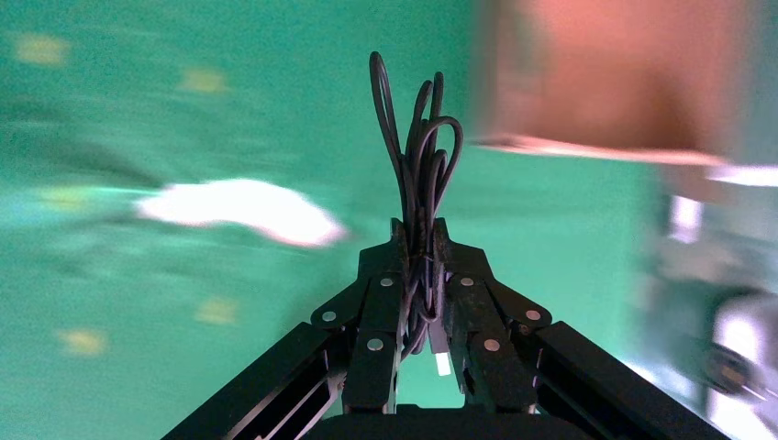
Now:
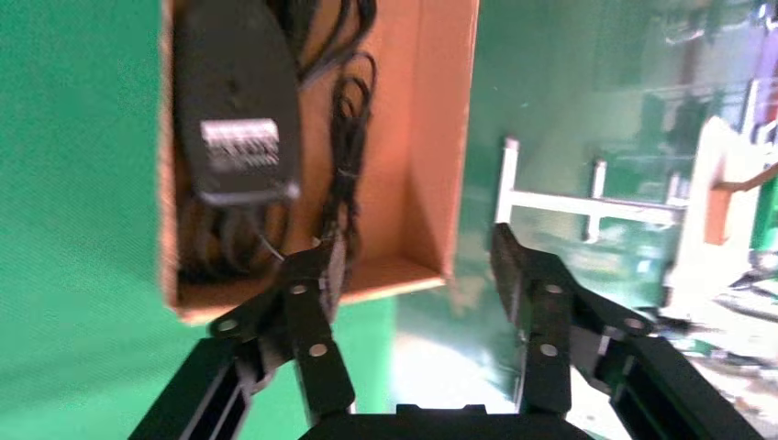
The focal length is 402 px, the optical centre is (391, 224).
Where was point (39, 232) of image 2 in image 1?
[330, 29]
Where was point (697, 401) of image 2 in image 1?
on the gripper
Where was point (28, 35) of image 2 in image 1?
out of view
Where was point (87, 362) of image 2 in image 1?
[358, 147]
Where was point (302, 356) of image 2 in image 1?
on the gripper
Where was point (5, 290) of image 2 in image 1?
[309, 74]
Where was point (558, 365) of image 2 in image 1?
on the gripper
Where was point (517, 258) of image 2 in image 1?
on the gripper
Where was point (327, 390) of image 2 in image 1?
on the gripper
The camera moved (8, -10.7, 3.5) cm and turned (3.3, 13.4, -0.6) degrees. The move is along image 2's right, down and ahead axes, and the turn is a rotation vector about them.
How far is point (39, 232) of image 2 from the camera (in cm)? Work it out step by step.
In image 1: (330, 29)
Lens distortion: small
Without the rotation = (330, 29) rotated by (-3.3, -13.4, 0.6) degrees = (234, 44)
Shift in x = 234 - 39 = 195 px
Pixels from centre = 234 - 391 = -157 px
Depth = (focal length * move right - pixels from centre * move ahead) / shift = (402 * 8 - (-157) * 3.5) / 195 = (3216 - (-549.5)) / 195 = 3765.5 / 195 = 19.3 cm
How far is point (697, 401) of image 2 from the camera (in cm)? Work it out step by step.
In image 1: it moves with the camera, so can't triangulate
Estimated depth ~ 7.9 cm
